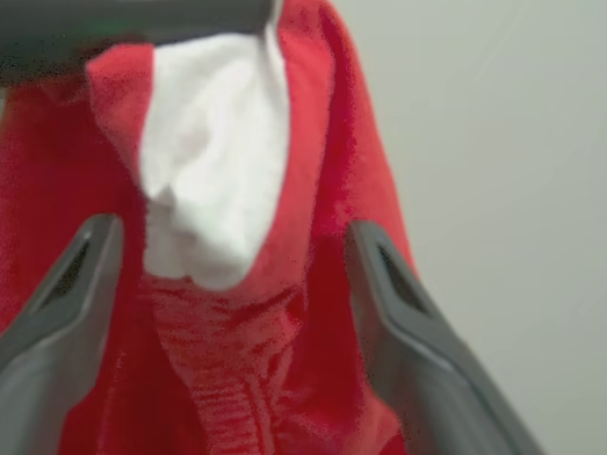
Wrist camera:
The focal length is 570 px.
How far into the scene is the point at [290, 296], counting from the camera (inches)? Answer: 4.3 inches
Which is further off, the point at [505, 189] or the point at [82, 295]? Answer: the point at [505, 189]
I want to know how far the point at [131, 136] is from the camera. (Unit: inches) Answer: 3.5 inches
